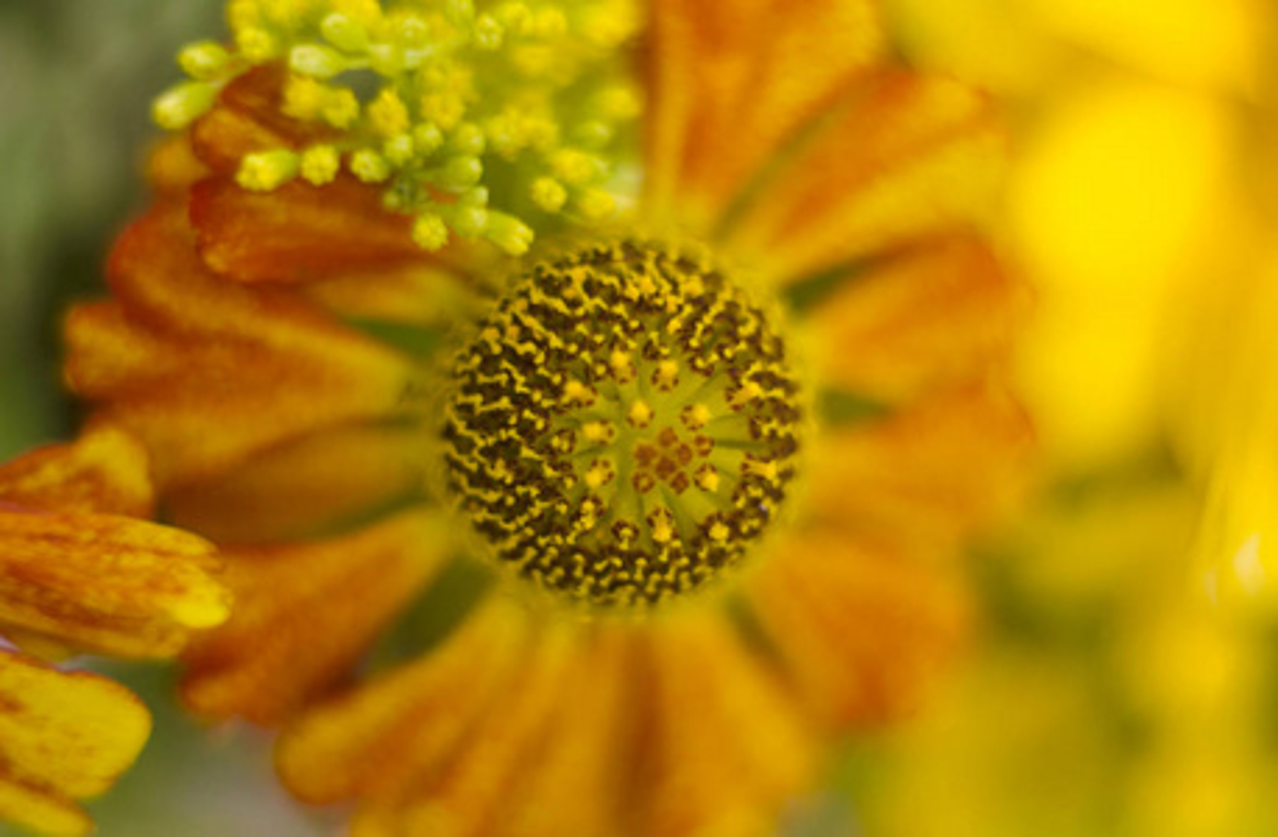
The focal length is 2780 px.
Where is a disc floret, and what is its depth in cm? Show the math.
Position in the image: (623, 425)
Endpoints: (556, 592), (693, 255)
Size in pixels = sqrt((693 - 556)**2 + (592 - 255)**2) = 364 px
Physical size ~ 1.7 cm
Depth = focal length * physical size / size in pixels = 2780 * 1.7 / 364 = 13.0 cm
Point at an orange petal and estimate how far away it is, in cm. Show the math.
Position in the image: (219, 361)
Endpoints: (68, 322), (408, 408)
Size in pixels = sqrt((408 - 68)**2 + (408 - 322)**2) = 351 px
Physical size ~ 1.7 cm
Depth = focal length * physical size / size in pixels = 2780 * 1.7 / 351 = 13.5 cm
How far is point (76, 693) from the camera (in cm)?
12.2
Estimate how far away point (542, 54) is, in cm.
13.5
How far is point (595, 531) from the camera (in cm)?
13.1
